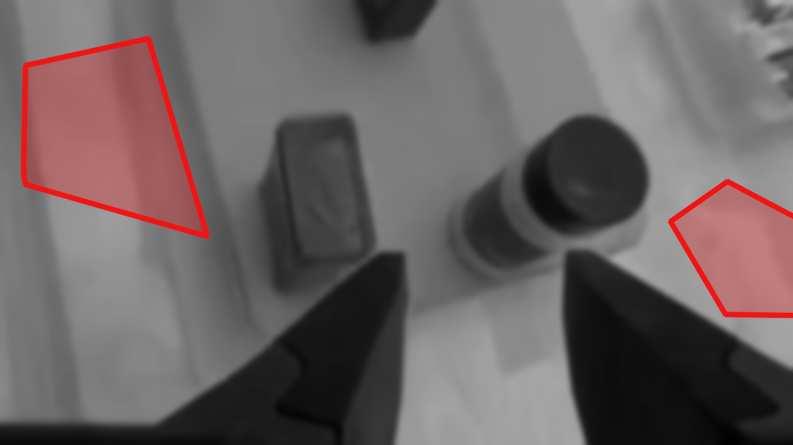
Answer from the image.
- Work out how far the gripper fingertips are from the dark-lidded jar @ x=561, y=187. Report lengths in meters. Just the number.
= 0.161
